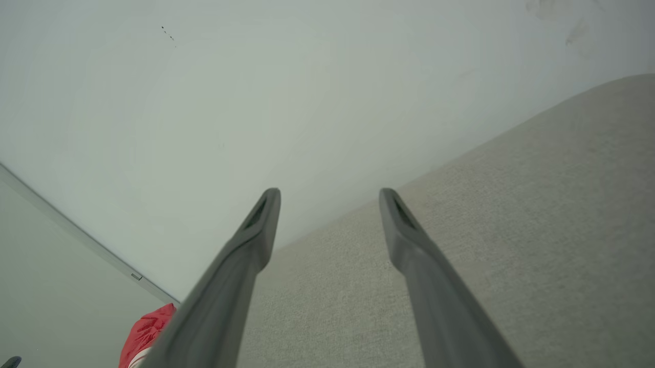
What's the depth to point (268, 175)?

66.0 cm

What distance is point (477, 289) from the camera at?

21.9 cm

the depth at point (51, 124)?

66.7 cm

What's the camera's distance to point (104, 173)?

72.0 cm

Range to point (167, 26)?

52.7 cm

